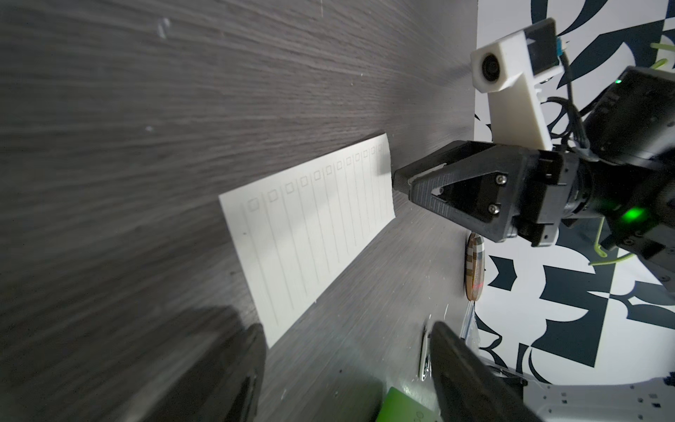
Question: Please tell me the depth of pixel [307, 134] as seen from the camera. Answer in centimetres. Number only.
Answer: 12.1

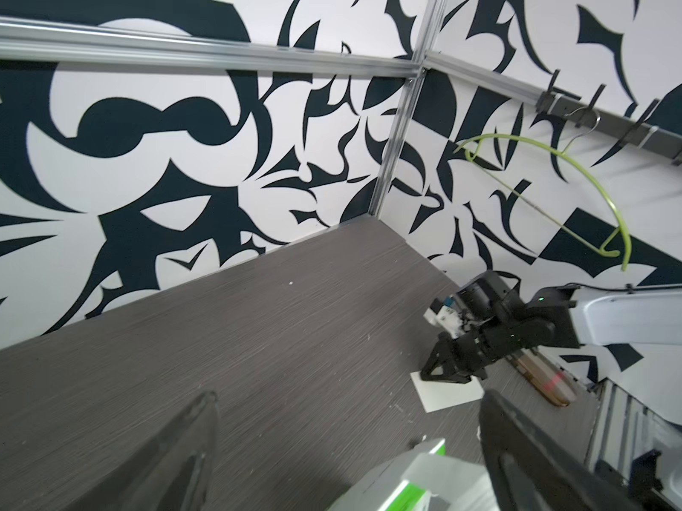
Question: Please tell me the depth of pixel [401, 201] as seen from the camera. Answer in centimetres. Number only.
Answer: 92.6

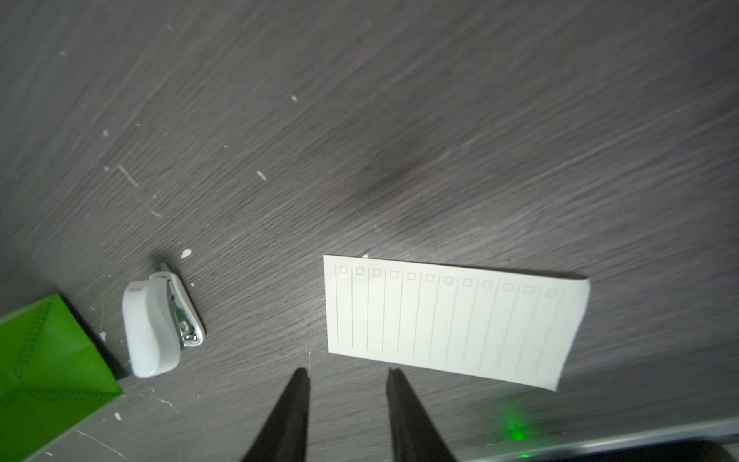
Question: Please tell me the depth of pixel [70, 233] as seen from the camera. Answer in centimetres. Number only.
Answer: 19.2

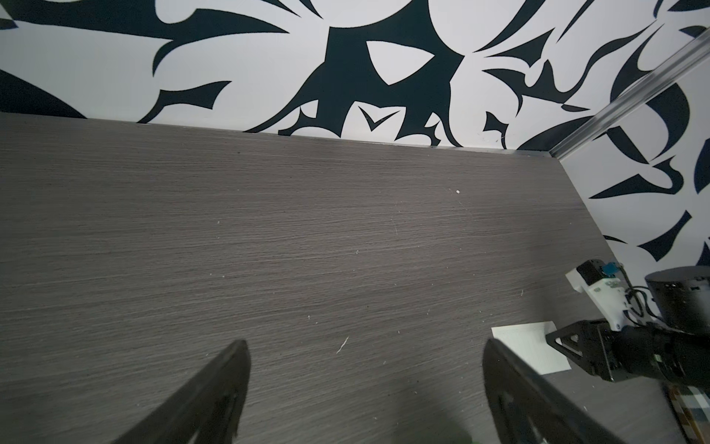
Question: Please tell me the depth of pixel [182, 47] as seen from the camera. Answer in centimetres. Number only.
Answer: 31.1

